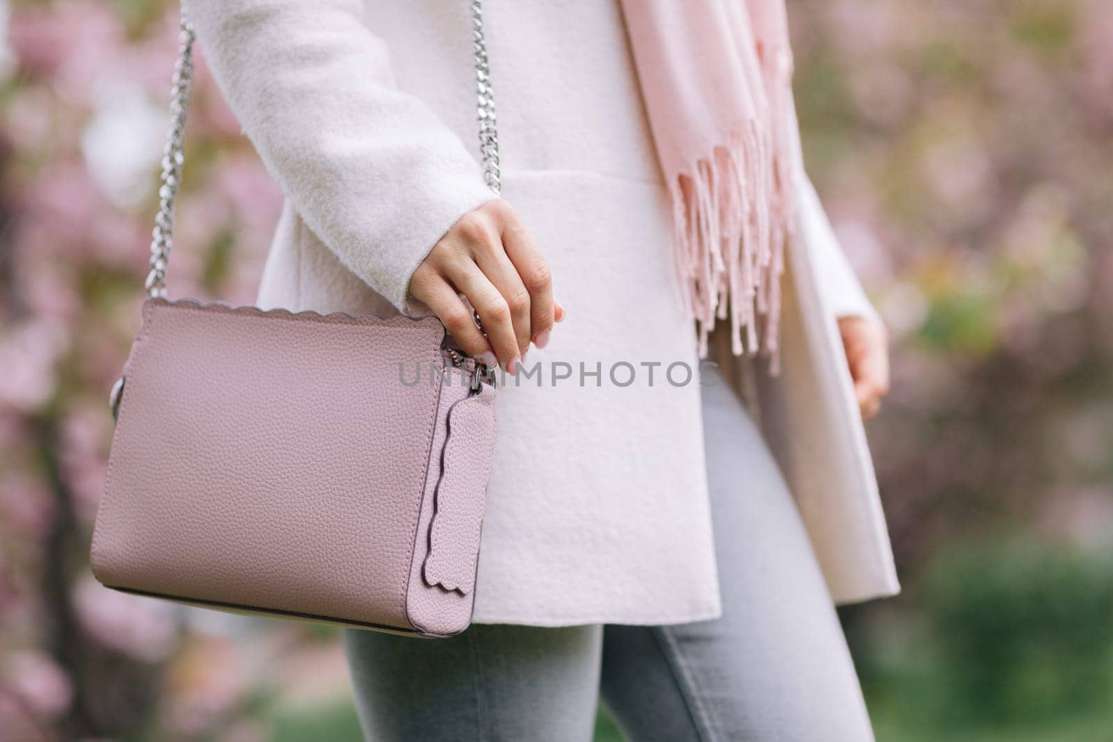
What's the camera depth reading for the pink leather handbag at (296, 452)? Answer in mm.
1015 mm
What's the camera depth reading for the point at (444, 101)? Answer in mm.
1103 mm
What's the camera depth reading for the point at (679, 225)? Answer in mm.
1158 mm
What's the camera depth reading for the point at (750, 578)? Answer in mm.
1197 mm
